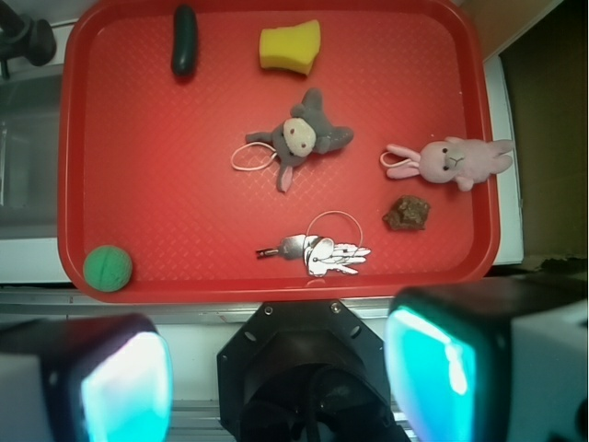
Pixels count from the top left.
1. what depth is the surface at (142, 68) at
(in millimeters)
Close to 293 mm.
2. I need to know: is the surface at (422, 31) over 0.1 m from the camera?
yep
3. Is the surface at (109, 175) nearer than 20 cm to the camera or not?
nope
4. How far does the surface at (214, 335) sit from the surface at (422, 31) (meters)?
I'd say 0.37 m.
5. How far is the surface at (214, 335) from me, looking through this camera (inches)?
Somewhere near 11 in.
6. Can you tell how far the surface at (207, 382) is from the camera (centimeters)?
Somewhere near 28 cm.
